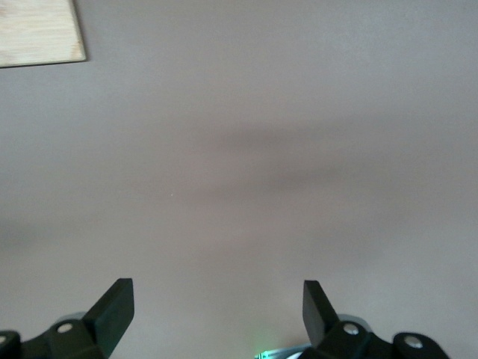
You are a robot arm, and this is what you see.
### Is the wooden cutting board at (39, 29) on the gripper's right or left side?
Confirmed: left.

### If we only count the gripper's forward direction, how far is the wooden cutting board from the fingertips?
The wooden cutting board is 25.5 centimeters ahead.

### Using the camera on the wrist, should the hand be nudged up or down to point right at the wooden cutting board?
Shift up, then it points at the wooden cutting board.

